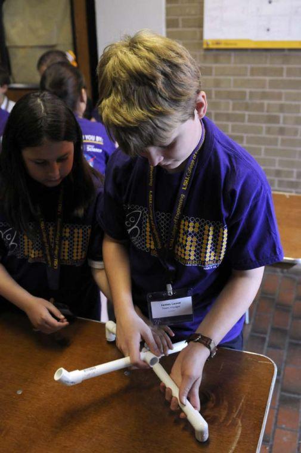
Comparing the surface at x=160, y=78 and the wristwatch, the more distant object is the wristwatch.
From the lens, the pvc pipe elbow at x=68, y=377 is about 1.3 m away.
Relative to the camera, the surface at x=165, y=234 sits at a depth of 1.4 m.
The distance from the camera to the short pipe piece at x=185, y=408 is 1.3 m.
The camera is separated from the name badge at x=170, y=307 by 1.4 m.
Along the camera's viewing axis, the white name tag is 1.4 m out.
A straight line from the name badge at x=170, y=307 to the pvc pipe elbow at x=68, y=377 would be 0.3 m long.
